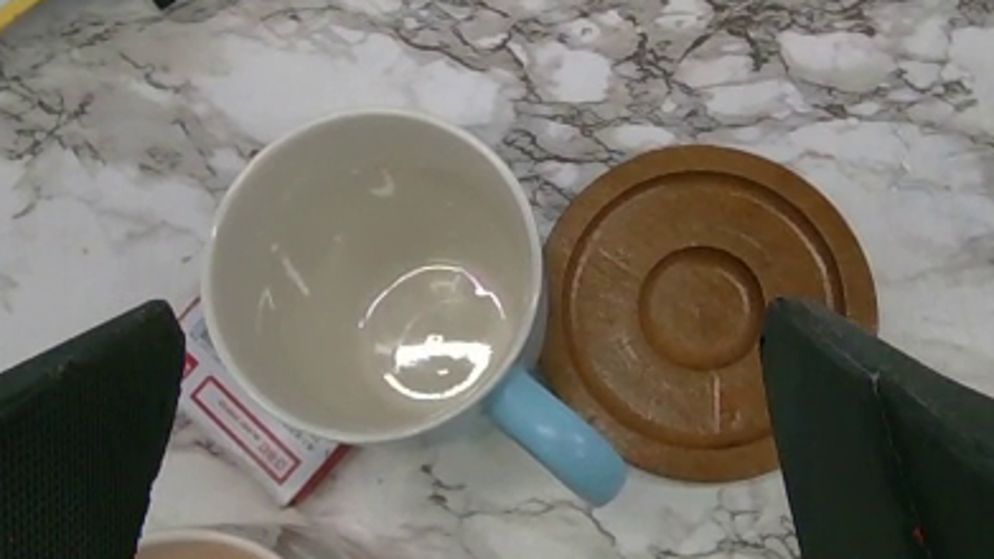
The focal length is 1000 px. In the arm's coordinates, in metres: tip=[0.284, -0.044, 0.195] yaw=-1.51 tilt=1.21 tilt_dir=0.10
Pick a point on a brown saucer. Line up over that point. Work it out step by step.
Brown saucer: at (672, 255)
Spot straight below the gripper: (524, 404)
Error right in the image ≈ 0.043 m
Error up in the image ≈ 0.059 m
Image right, in the arm's axes = (cos(yaw), sin(yaw)) = (cos(-1.51), sin(-1.51)) = (0.061, -0.998)
Image up, in the arm's axes = (-sin(yaw), cos(yaw)) = (0.998, 0.061)
Move = error right × image right + error up × image up = 0.043 × (0.061, -0.998) + 0.059 × (0.998, 0.061) = (0.062, -0.039) m
Target = tip + move = (0.284, -0.044) + (0.062, -0.039) = (0.346, -0.083) m
Length of the move = √(0.062² + (-0.039)²) = 0.073 m
Lined up before moving (within 0.02 m)? 0.073 ≥ 0.02, so no
